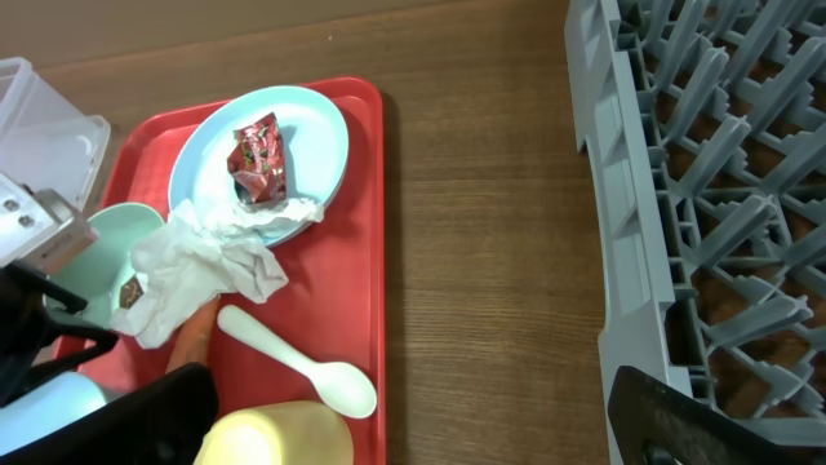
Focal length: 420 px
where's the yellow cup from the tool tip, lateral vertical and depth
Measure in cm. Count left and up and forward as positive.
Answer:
[6.6, -13.0, 9.4]
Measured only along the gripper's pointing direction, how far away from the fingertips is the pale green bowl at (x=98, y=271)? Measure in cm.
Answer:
25.8
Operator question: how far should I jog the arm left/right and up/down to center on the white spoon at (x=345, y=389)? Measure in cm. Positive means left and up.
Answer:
[4.6, -15.3]
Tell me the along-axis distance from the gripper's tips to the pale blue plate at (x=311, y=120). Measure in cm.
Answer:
34.9
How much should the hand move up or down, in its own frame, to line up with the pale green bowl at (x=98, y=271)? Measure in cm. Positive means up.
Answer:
-12.1
